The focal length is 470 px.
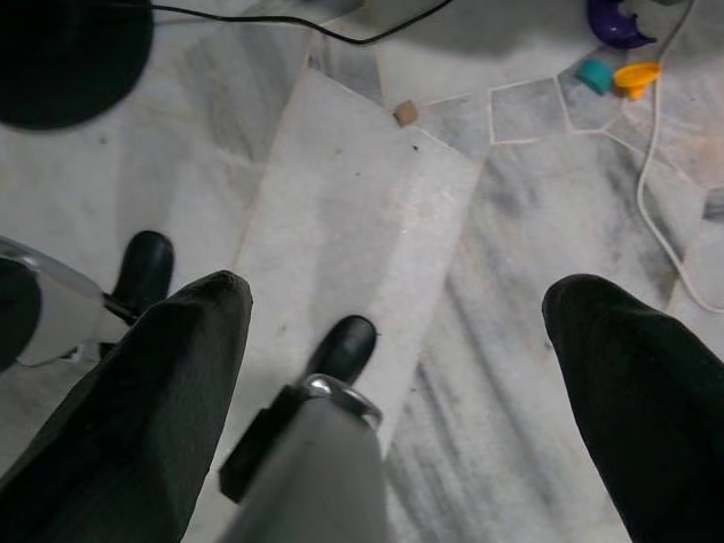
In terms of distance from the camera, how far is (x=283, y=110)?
658 millimetres

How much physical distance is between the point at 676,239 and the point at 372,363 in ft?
1.55

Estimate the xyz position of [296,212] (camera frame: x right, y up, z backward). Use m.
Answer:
(-0.093, 0.083, -0.657)

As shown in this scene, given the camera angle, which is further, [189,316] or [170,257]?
[170,257]

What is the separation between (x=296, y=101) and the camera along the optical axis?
2.160ft

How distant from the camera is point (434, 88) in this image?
0.66 metres

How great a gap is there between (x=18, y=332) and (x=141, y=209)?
373 millimetres

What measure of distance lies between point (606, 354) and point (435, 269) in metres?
0.59

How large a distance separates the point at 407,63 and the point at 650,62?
0.35 meters

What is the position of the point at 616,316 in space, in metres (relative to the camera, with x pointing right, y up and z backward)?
(0.042, -0.007, -0.077)

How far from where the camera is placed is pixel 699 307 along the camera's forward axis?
66.7cm

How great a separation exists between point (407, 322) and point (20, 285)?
0.46 metres

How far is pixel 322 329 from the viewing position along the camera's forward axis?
0.66 m

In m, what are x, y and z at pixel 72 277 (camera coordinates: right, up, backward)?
(-0.245, -0.005, -0.392)

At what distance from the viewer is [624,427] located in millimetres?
73

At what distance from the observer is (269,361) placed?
0.66 m

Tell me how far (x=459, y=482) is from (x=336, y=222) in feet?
1.34

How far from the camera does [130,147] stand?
2.139 feet

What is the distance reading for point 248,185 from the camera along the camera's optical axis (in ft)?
2.15

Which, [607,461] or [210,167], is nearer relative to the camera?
[607,461]
